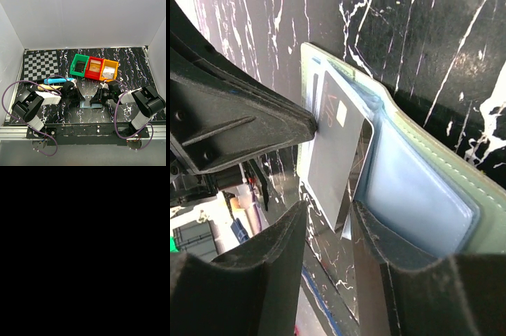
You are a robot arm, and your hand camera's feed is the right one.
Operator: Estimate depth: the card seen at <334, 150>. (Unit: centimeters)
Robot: Close to 15.6 cm.
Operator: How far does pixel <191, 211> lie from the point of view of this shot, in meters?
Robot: It's roughly 1.404 m from the lens.
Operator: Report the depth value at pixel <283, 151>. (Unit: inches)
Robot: Approximately 11.2 in.
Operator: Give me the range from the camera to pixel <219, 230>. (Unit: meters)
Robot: The depth is 2.752 m.
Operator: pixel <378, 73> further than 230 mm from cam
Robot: nope
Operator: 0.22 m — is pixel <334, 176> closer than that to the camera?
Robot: yep
